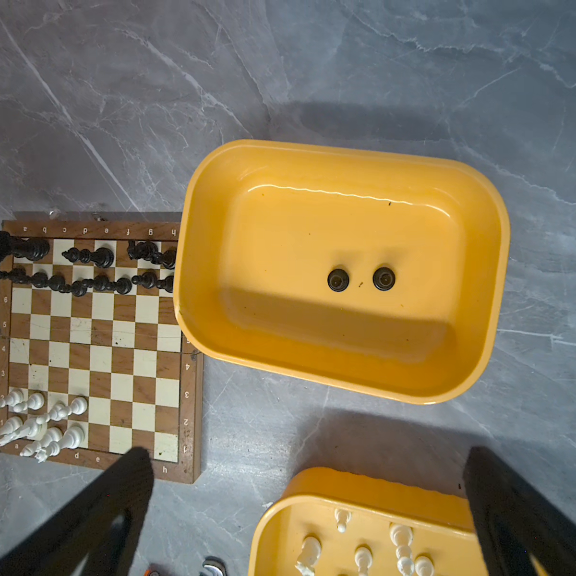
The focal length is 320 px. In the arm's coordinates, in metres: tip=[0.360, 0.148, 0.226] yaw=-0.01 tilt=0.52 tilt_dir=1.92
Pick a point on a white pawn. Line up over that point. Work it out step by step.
White pawn: at (15, 423)
Spot straight below the gripper: (349, 341)
Error right in the picture ≈ -0.350 m
Error up in the picture ≈ -0.088 m
Picture right, in the arm's axes = (cos(yaw), sin(yaw)) = (cos(-0.01), sin(-0.01)) = (1.000, -0.010)
Picture up, in the arm's axes = (-sin(yaw), cos(yaw)) = (0.010, 1.000)
Move = error right × picture right + error up × picture up = -0.350 × (1.000, -0.010) + (-0.088) × (0.010, 1.000) = (-0.351, -0.084) m
Target = tip + move = (0.360, 0.148) + (-0.351, -0.084) = (0.009, 0.064) m
Distance to move = √((-0.351)² + (-0.084)²) = 0.361 m
Lined up already (within 0.02 m)? 0.361 ≥ 0.02, so no
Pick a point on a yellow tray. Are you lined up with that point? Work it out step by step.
Yellow tray: at (290, 210)
Spot straight below the gripper: (349, 341)
Error right in the picture ≈ -0.054 m
Error up in the picture ≈ 0.115 m
Picture right, in the arm's axes = (cos(yaw), sin(yaw)) = (cos(-0.01), sin(-0.01)) = (1.000, -0.010)
Picture up, in the arm's axes = (-sin(yaw), cos(yaw)) = (0.010, 1.000)
Move = error right × picture right + error up × picture up = -0.054 × (1.000, -0.010) + 0.115 × (0.010, 1.000) = (-0.053, 0.116) m
Target = tip + move = (0.360, 0.148) + (-0.053, 0.116) = (0.307, 0.264) m
Distance to move = √((-0.053)² + 0.116²) = 0.128 m
Lined up (within 0.02 m)? 0.128 ≥ 0.02, so no
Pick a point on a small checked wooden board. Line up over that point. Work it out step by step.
Small checked wooden board: at (102, 346)
Spot straight below the gripper: (349, 341)
Error right in the picture ≈ -0.252 m
Error up in the picture ≈ -0.010 m
Picture right, in the arm's axes = (cos(yaw), sin(yaw)) = (cos(-0.01), sin(-0.01)) = (1.000, -0.010)
Picture up, in the arm's axes = (-sin(yaw), cos(yaw)) = (0.010, 1.000)
Move = error right × picture right + error up × picture up = -0.252 × (1.000, -0.010) + (-0.010) × (0.010, 1.000) = (-0.252, -0.007) m
Target = tip + move = (0.360, 0.148) + (-0.252, -0.007) = (0.108, 0.141) m
Distance to move = √((-0.252)² + (-0.007)²) = 0.252 m
Lined up already (within 0.02 m)? 0.252 ≥ 0.02, so no
